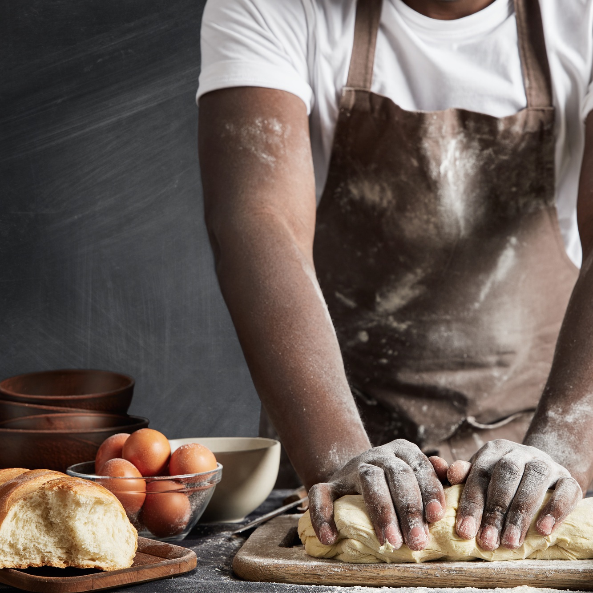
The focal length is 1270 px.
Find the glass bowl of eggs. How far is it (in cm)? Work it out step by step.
Pixel: (155, 480)
Opposite edges: (74, 464), (208, 501)
Apparent span = sqrt((208 - 74)^2 + (501 - 464)^2) = 139 px
Real span: about 13.4 cm
Distance = focal length * real span / apparent span = 1270 * 13.4 / 139 = 122.4 cm
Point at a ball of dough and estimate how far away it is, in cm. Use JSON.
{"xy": [446, 546], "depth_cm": 110.1}
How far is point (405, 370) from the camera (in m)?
1.662
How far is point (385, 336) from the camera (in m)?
1.665
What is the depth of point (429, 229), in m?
1.606
